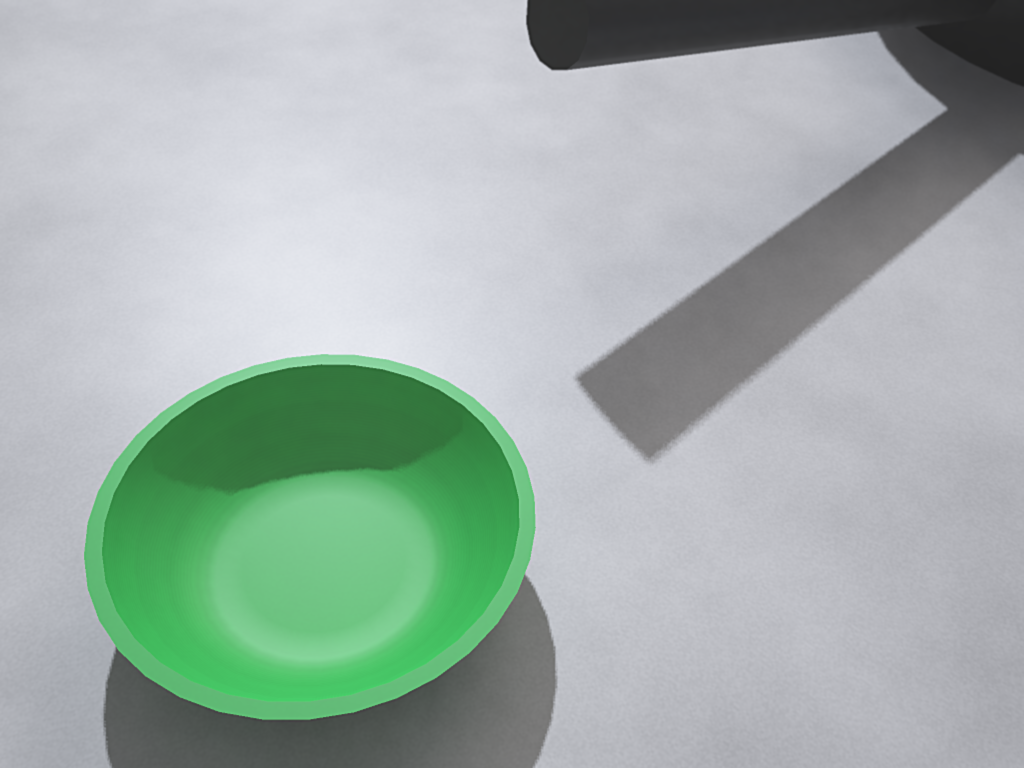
Input: Distance of the bowl seen at column 309, row 536 from the lens, in centimetres? Answer in a sentence.
Output: I'd say 20.1 cm.
Input: Checking: how far is the point at column 165, row 449 from my camera right now, in centimetres? Tell me briefly.
Output: About 19.8 cm.
Input: How far does the point at column 410, row 298 lie from the point of view of this shot, in centimetres? Tell me briefly.
Output: About 25.7 cm.
Input: Give the depth of the point at column 332, row 685 relative to the camera. Answer in centimetres. Tell me briefly.
Output: Close to 17.5 cm.
